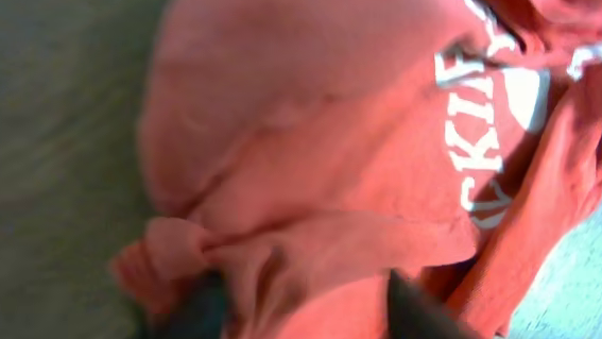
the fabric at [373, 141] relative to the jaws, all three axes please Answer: right 27 millimetres / up 21 millimetres / forward 56 millimetres
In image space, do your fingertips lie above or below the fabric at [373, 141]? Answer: below
